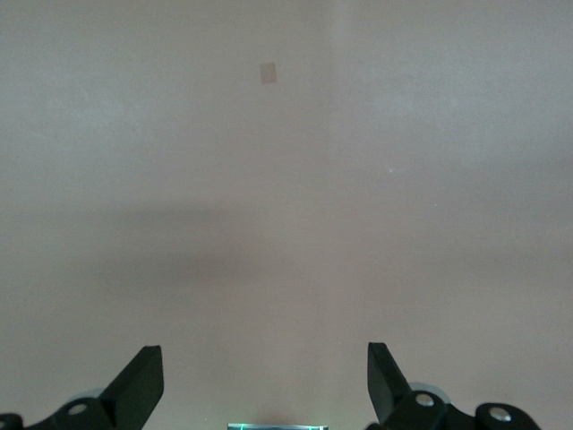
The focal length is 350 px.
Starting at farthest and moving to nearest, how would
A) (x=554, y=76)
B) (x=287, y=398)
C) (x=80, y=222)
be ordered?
(x=287, y=398)
(x=80, y=222)
(x=554, y=76)

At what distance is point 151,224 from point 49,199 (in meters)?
0.18

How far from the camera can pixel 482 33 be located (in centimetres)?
51.0

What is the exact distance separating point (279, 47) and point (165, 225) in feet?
1.12

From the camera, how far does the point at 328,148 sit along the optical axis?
0.56m

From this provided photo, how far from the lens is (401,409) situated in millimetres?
101

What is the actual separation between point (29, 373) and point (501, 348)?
89.1 cm

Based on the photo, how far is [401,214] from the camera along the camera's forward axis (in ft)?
1.88

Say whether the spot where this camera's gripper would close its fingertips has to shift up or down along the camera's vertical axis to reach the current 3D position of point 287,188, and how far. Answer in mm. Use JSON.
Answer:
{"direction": "up", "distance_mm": 112}

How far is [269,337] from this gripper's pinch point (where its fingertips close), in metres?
0.49

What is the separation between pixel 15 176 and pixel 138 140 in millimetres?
228

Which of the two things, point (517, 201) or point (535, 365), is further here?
point (535, 365)

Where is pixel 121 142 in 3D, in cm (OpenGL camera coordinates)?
(-27.6, 12.5, -56.6)

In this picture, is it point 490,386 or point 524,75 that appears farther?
point 490,386

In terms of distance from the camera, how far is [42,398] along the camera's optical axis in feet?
2.23

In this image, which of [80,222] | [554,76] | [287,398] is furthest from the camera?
[287,398]

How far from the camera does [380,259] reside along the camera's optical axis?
0.59 metres

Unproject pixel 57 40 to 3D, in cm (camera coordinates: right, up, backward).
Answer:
(-36.0, 27.7, -53.5)

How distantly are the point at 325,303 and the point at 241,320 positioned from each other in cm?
15.5

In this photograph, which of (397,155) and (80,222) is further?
(80,222)

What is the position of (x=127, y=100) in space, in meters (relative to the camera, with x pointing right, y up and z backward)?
(-0.259, 0.189, -0.551)

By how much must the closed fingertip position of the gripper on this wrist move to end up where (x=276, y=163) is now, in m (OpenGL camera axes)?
(-0.011, 0.152, -0.400)

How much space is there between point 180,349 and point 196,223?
24.7 cm

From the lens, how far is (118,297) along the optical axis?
2.056 ft

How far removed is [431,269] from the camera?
0.59 m

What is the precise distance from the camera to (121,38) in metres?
0.53

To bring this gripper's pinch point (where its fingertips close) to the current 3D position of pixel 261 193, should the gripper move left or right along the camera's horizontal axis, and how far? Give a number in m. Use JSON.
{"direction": "left", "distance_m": 0.035}
